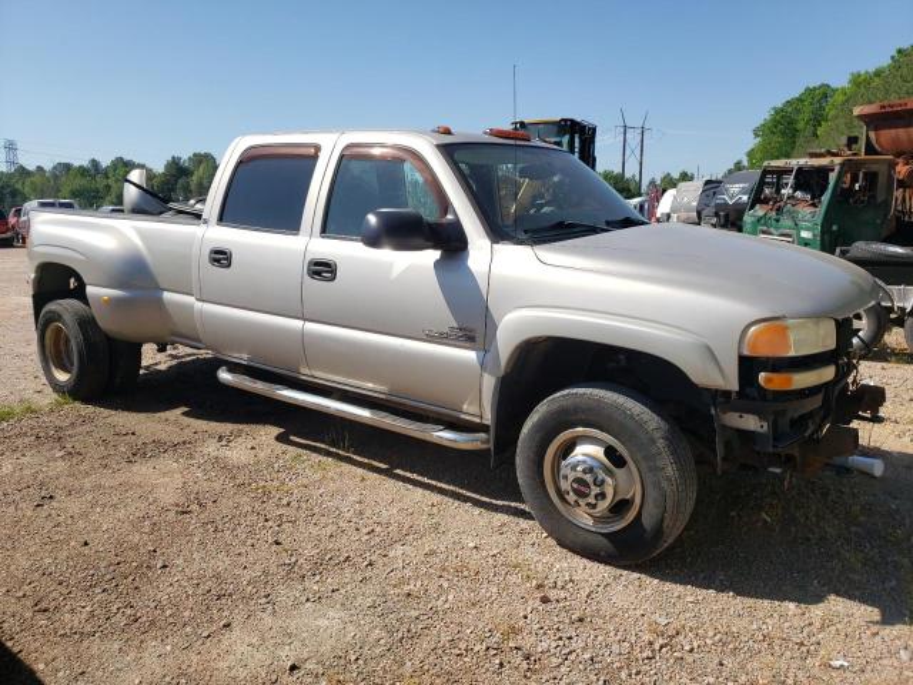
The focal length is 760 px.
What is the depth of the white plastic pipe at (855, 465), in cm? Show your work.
Edges: (835, 458), (884, 473)
Real size ≈ 24.3 cm
Size in pixels = √((884 − 835)² + (473 − 458)²) = 51 px
Depth = focal length × real size ÷ size in pixels = 760 × 24.3 ÷ 51 = 362.1 cm
